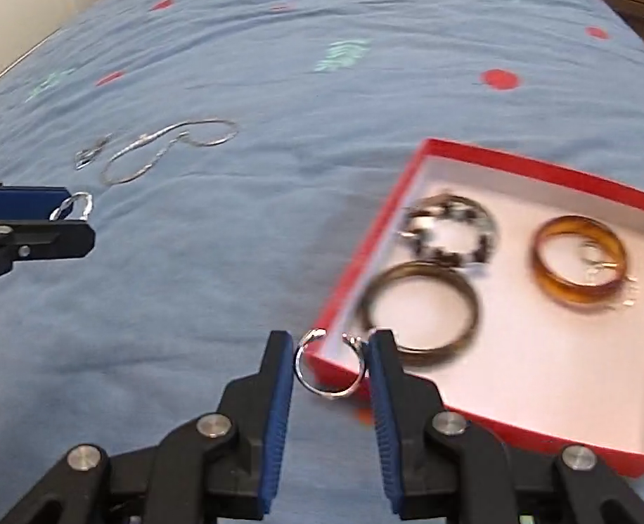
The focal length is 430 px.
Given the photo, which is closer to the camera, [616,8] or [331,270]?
[331,270]

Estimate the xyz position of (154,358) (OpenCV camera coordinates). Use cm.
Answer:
(-11.2, 6.6, 26.9)

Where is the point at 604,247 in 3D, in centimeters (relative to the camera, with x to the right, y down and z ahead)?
(20.8, -0.7, 26.9)

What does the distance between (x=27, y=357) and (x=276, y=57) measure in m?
0.45

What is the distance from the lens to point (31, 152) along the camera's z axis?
46.5 cm

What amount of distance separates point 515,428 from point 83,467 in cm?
18.3

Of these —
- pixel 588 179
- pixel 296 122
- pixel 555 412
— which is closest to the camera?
pixel 555 412

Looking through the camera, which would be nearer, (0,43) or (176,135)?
(176,135)

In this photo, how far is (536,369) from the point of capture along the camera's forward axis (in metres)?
0.23

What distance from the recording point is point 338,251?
305mm

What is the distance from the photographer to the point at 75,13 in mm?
1265

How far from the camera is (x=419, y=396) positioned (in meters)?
0.09

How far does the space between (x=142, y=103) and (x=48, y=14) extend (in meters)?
1.22

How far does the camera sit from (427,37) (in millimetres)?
521

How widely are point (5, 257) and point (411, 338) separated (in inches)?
8.71

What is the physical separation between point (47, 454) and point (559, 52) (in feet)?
2.34

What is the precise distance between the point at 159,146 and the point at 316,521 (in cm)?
37.3

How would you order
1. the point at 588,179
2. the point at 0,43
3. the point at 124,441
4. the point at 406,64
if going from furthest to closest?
the point at 0,43, the point at 406,64, the point at 588,179, the point at 124,441

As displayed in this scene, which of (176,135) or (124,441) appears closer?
(124,441)

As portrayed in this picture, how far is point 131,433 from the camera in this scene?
0.24 meters

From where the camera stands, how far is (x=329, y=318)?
0.24 m

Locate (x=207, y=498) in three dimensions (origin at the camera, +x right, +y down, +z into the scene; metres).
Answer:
(-0.020, 0.042, 0.066)

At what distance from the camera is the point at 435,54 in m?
0.49
